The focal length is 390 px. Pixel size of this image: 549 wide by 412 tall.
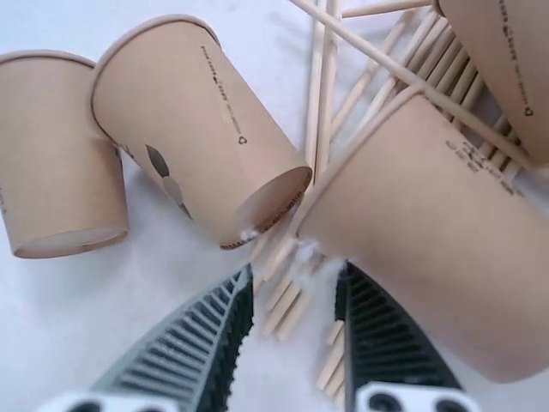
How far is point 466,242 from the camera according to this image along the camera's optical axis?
0.382 ft

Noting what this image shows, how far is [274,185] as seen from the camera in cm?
15.4

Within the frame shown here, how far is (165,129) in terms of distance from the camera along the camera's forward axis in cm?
15.3

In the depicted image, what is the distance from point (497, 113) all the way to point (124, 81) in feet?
0.55

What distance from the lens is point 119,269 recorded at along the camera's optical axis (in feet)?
0.70

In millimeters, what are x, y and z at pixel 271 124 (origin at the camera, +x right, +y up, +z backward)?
(-1, 35, -164)

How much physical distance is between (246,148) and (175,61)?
0.05 metres

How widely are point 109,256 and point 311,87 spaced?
0.14 meters

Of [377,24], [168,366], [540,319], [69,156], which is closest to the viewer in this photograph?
[168,366]

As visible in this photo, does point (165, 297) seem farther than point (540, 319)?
Yes

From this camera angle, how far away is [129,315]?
0.675ft

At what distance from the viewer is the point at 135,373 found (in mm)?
84

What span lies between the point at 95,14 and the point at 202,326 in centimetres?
26.0

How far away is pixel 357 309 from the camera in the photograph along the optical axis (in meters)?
0.11

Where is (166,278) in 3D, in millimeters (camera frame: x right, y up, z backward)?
(-57, -38, -206)

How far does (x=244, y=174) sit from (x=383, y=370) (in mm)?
85

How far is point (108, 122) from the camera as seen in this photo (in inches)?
6.59

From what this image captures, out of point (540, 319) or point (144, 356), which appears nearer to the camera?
point (144, 356)

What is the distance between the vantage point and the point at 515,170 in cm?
17.3

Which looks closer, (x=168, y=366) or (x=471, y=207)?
(x=168, y=366)

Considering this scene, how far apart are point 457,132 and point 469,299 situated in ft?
0.18

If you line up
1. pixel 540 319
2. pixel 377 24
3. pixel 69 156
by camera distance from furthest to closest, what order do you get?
pixel 377 24
pixel 69 156
pixel 540 319

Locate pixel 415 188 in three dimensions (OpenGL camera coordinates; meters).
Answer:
(0.043, 0.006, -0.118)
